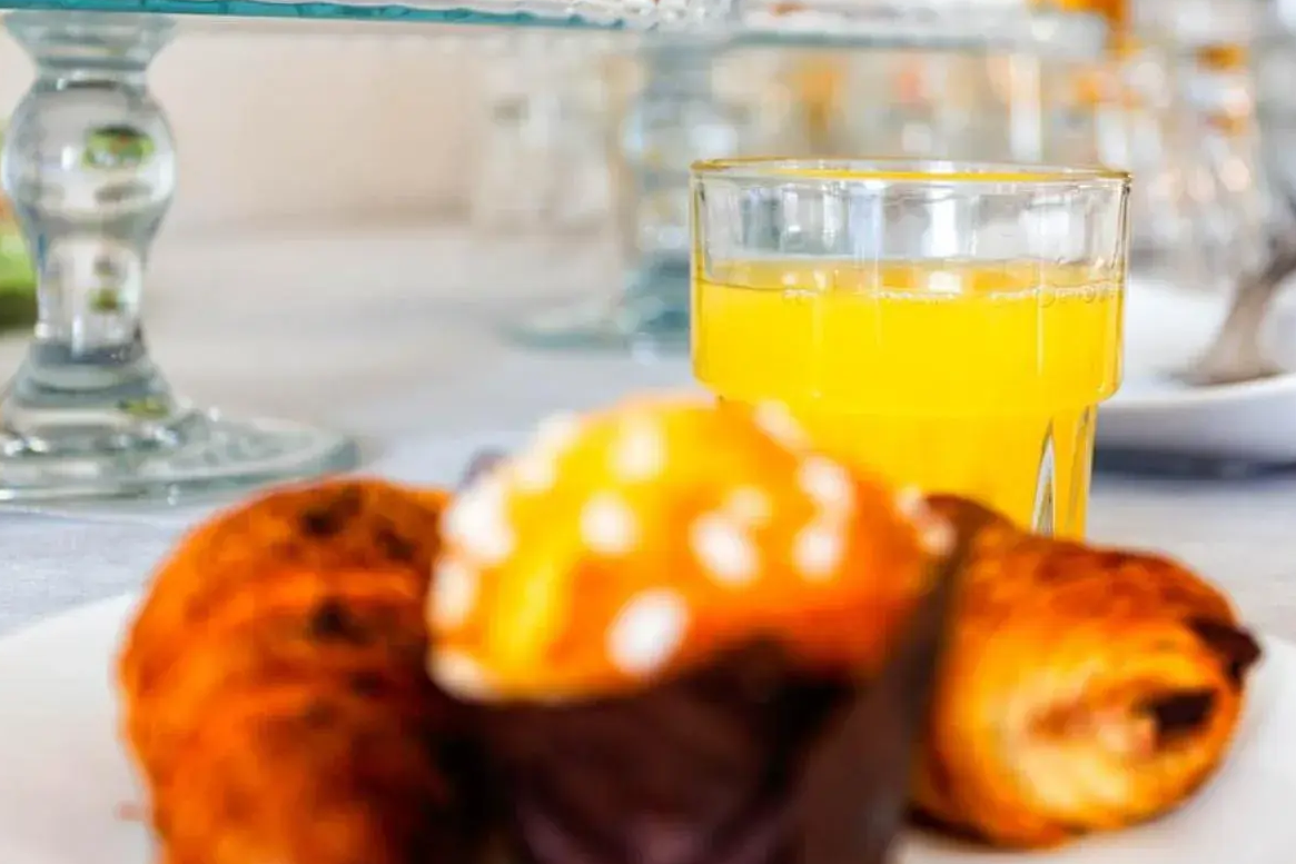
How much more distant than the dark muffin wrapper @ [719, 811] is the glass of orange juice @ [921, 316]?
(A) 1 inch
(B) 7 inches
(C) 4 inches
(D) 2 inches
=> (B)
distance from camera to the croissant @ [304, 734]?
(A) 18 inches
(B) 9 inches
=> (A)
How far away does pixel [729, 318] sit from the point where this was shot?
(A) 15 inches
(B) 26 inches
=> (B)
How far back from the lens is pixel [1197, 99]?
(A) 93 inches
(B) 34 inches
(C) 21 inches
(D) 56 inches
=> (D)
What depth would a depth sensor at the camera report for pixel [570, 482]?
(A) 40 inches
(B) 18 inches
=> (B)
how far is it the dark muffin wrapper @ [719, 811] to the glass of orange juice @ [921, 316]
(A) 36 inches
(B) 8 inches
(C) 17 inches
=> (B)
